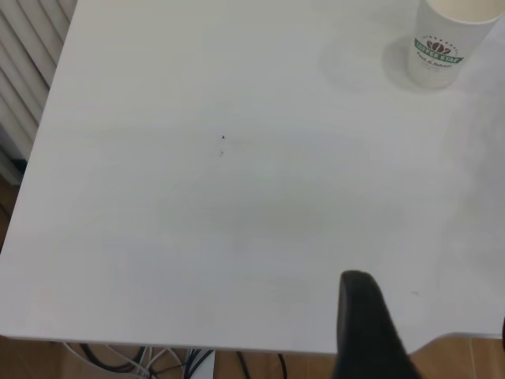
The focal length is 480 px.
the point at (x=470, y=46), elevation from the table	84 mm
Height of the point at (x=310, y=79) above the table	0 mm
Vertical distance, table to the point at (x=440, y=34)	94 mm
